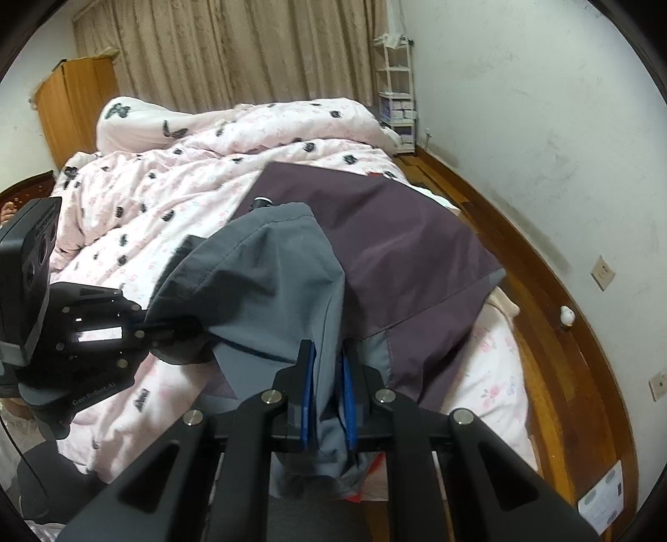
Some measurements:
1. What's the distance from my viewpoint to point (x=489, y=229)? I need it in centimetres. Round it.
~111 cm
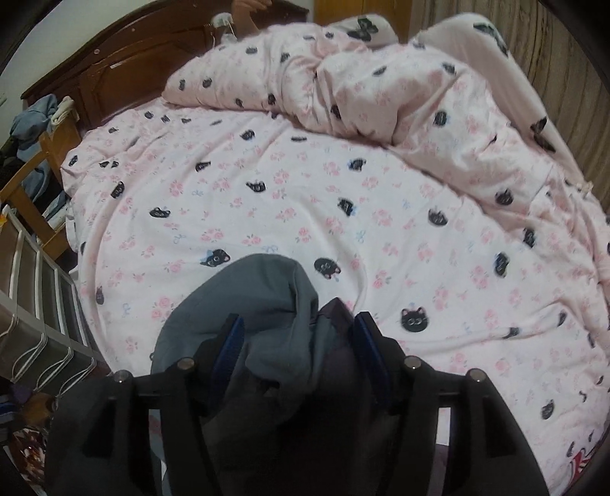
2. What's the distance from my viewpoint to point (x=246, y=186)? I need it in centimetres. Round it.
~34 cm
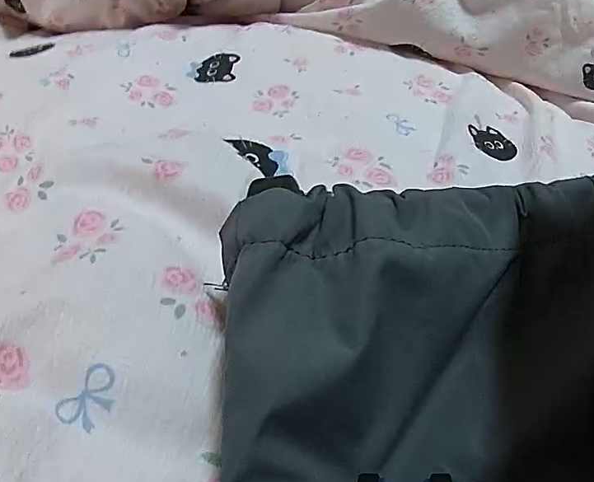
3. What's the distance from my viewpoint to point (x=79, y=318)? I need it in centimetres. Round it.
~13 cm
